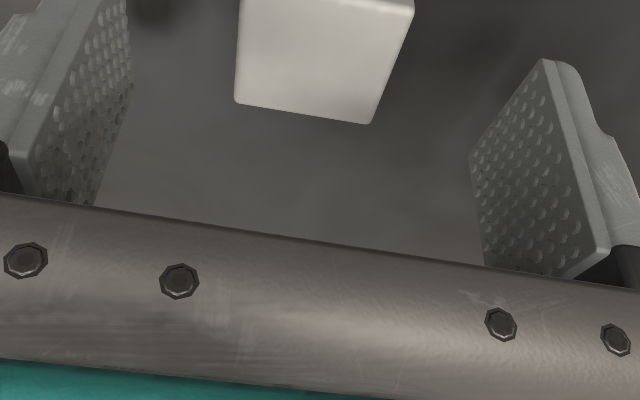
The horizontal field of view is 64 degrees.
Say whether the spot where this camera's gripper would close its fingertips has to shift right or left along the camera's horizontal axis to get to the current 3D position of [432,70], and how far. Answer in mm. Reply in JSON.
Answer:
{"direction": "right", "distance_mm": 31}

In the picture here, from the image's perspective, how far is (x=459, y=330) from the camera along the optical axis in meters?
0.068

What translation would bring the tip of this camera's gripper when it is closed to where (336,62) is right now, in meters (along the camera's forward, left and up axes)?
(0.000, -0.003, 0.003)

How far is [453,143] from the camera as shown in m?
0.174

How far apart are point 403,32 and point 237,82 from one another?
0.149 feet

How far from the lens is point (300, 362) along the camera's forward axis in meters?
0.061

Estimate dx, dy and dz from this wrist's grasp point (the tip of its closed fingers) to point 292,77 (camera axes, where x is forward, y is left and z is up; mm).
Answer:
(5, 8, 0)

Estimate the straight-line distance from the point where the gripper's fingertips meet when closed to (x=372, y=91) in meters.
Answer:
0.015

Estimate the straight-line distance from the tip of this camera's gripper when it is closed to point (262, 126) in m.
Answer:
0.049

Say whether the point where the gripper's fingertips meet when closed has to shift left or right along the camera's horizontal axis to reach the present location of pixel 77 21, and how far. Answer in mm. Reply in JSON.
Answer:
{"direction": "left", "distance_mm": 45}

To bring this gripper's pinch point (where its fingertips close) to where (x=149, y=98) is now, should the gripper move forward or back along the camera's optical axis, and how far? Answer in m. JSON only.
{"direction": "forward", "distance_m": 0.035}

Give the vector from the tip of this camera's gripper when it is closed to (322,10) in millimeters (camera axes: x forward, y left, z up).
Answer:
(-12, 1, 12)

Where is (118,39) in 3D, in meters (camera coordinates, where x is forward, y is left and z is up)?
(0.112, 0.044, 0.035)

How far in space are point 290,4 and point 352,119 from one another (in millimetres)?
40

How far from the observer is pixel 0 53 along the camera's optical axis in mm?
84

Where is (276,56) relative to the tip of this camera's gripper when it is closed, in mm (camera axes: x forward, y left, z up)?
(0, 12, 4)

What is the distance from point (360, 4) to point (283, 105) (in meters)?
0.038

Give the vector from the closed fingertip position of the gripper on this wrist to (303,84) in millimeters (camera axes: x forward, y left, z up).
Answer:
(7, 6, -1)

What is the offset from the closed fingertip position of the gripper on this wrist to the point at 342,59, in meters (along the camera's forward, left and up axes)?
(0.000, -0.004, 0.004)

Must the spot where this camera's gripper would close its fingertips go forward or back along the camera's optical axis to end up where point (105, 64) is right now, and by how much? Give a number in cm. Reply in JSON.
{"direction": "back", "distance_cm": 2.1}
